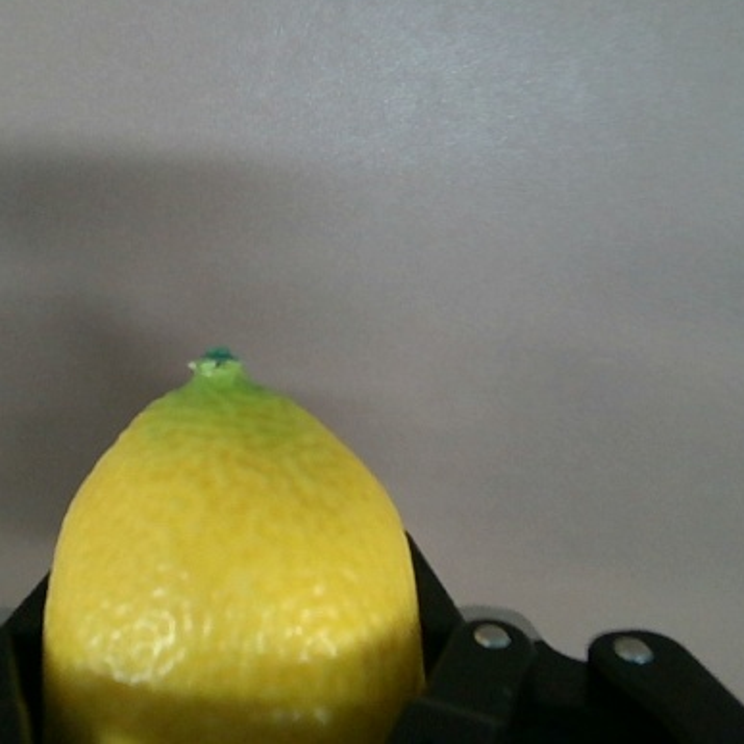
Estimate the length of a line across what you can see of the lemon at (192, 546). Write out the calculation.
Physical size ≈ 5.4 cm
Opposite edges: (56, 546), (406, 546)
Size in pixels = 406 - 56 = 350 px
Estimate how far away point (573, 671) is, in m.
0.11
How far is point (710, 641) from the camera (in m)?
0.28
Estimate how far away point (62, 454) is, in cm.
25.5
